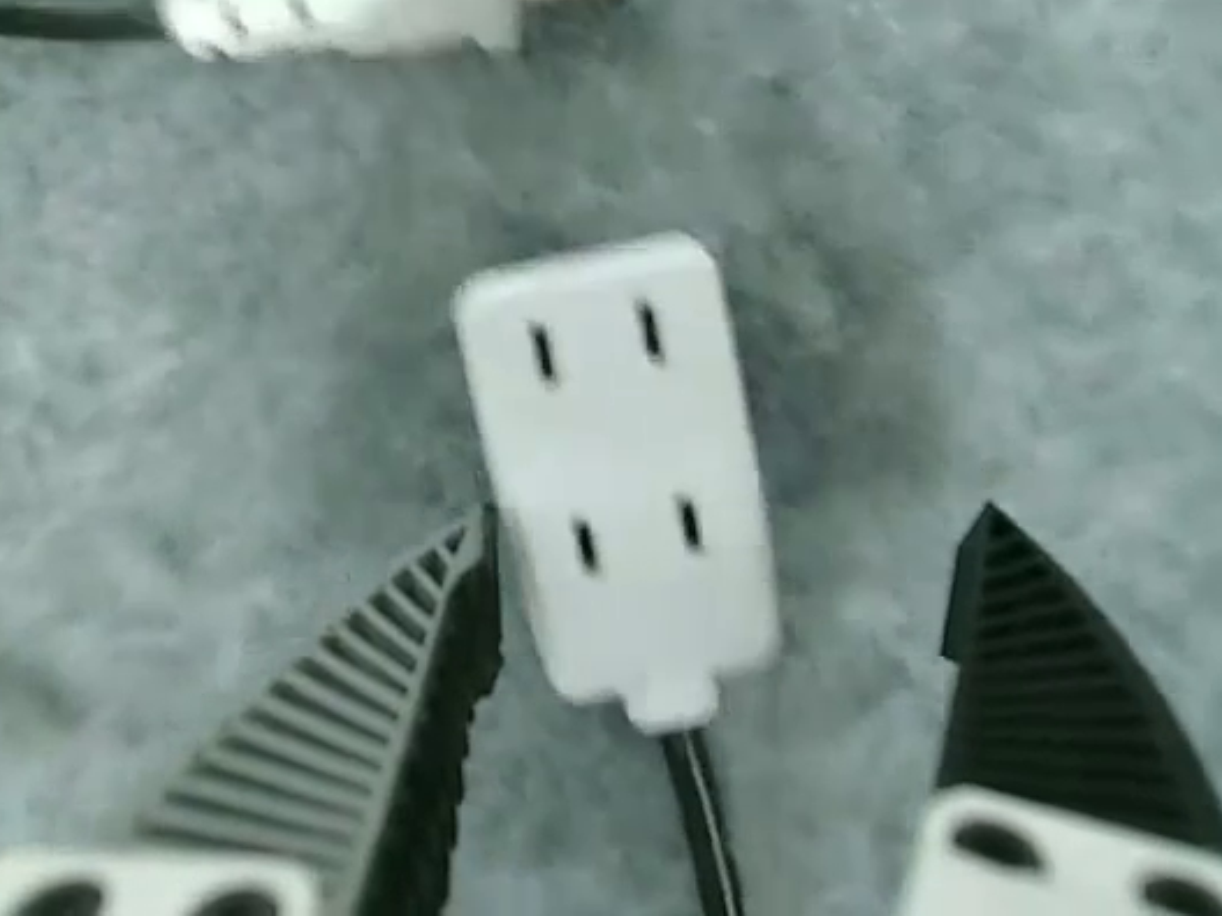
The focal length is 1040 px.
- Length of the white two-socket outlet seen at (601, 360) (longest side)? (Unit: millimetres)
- 57 mm.
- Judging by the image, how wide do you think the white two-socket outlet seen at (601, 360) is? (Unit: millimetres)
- 29 mm.
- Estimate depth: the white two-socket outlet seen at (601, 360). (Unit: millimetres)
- 116 mm.
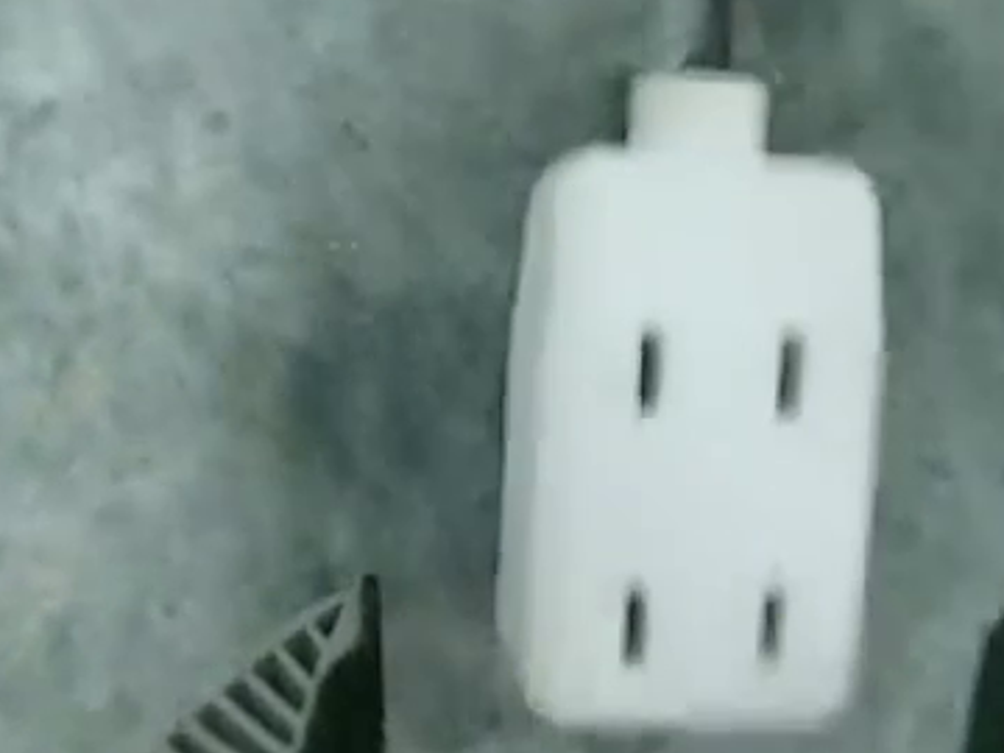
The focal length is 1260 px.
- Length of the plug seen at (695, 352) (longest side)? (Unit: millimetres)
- 58 mm.
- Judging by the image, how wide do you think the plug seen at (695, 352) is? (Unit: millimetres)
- 32 mm.
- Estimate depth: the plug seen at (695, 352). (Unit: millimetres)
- 105 mm.
